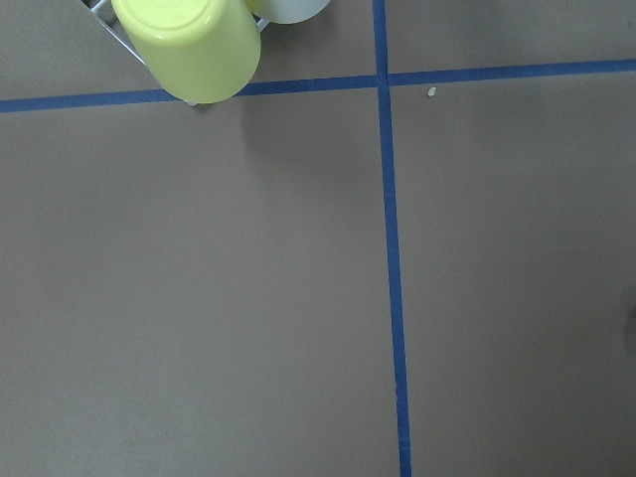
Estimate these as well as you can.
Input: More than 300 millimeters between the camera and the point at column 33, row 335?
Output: yes
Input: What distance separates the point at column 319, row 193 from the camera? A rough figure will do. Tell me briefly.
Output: Looks like 379 millimeters.
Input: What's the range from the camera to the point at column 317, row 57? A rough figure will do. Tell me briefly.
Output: Approximately 373 millimeters.
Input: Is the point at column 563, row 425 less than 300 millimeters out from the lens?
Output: no
